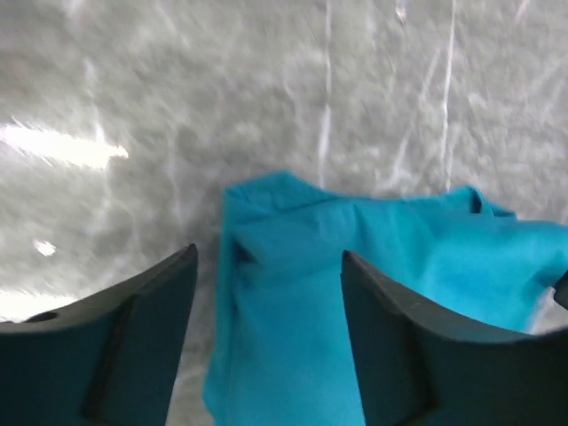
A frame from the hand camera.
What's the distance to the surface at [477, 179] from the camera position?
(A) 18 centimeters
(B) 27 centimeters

(B)

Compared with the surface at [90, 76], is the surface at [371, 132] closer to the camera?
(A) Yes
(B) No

(B)

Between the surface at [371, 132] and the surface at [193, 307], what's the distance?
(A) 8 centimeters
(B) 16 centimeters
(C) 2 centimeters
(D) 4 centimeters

(B)

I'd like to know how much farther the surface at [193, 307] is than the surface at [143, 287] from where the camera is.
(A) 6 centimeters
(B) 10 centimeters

(B)

